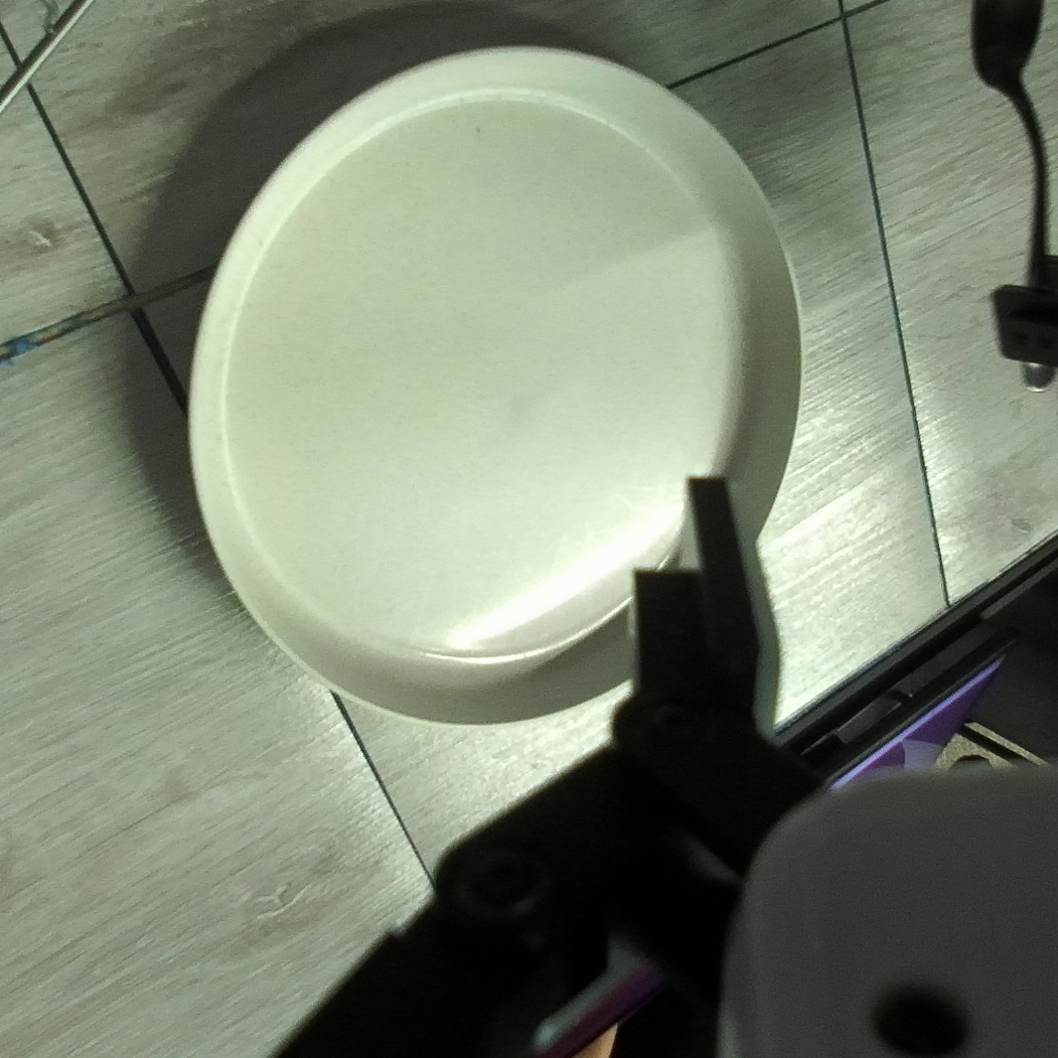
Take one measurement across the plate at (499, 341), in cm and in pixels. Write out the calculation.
True size ≈ 25.2 cm
Opposite edges: (268, 633), (711, 127)
Size in pixels = √((711 - 268)² + (633 - 127)²) = 673 px
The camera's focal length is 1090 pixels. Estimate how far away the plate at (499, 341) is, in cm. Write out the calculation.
Distance from the camera = focal length × true size / size in pixels = 1090 × 25.2 / 673 = 40.8 cm
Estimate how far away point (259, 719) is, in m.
0.404
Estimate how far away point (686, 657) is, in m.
0.120
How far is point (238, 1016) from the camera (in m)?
0.431
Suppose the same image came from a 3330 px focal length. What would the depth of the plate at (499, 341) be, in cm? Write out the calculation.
Distance from the camera = focal length × true size / size in pixels = 3330 × 25.2 / 673 = 124.7 cm
